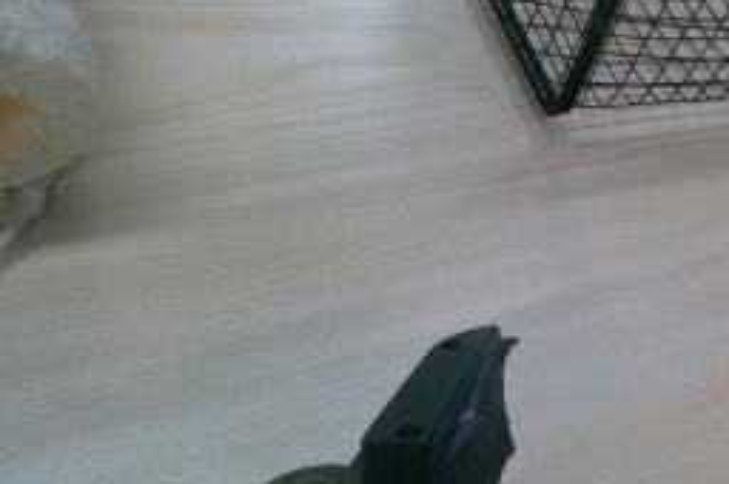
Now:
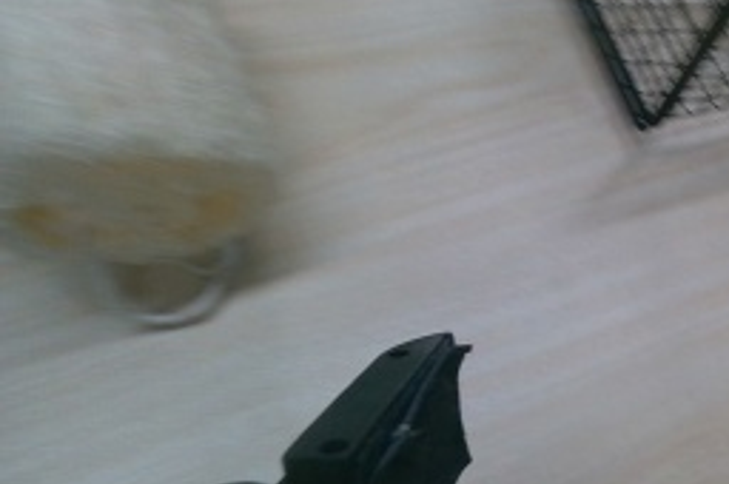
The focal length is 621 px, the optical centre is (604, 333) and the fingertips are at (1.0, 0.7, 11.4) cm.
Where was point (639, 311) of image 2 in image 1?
[545, 299]
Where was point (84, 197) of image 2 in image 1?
out of view
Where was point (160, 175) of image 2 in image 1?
out of view
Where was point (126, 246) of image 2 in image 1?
out of view
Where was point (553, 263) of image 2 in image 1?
[448, 243]
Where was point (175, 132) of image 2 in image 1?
out of view
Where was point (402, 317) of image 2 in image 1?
[261, 287]
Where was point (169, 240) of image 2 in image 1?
out of view
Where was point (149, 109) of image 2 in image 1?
out of view
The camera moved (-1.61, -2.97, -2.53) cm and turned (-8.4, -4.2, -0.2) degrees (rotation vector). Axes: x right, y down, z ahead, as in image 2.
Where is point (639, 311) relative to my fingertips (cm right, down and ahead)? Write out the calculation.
Same point in image 1: (545, 299)
Lens distortion: small
Without the rotation = (545, 299) rotated by (8.4, 4.2, 0.2) degrees = (590, 206)
Shift in y = 206 - 311 = -105 px
Pixels from centre = 206 - 333 = -127 px
Depth = (focal length * move down - pixels from centre * move ahead) / shift = (621 * (-2.97) - (-127) * (-2.53)) / (-105) = (-1844.37 - 321.31) / (-105) = -2165.68 / (-105) = 20.6 cm
Right of the camera = (x - centre x) * depth / focal length = (639 - 604) * 20.6 / 621 = 1.2 cm
Down from the camera = (y - centre y) * depth / focal length = (311 - 333) * 20.6 / 621 = -0.7 cm
From the fingertips = (right, down, depth) - fingertips = (1.2, -0.7, 20.6) - (1.0, 0.7, 11.4) = (0.2, -1.4, 9.2) cm
Between the fingers? no
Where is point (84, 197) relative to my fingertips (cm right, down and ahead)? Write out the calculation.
Same point in image 1: out of view, so can't triangulate
Depth by eye ~ 12.3 cm
Right of the camera = (x - centre x) * depth / focal length = (84 - 604) * 12.3 / 621 = -10.3 cm
Down from the camera = (y - centre y) * depth / focal length = (197 - 333) * 12.3 / 621 = -2.7 cm
From the fingertips = (right, down, depth) - fingertips = (-10.3, -2.7, 12.3) - (1.0, 0.7, 11.4) = (-11.3, -3.4, 0.9) cm
Between the fingers? no
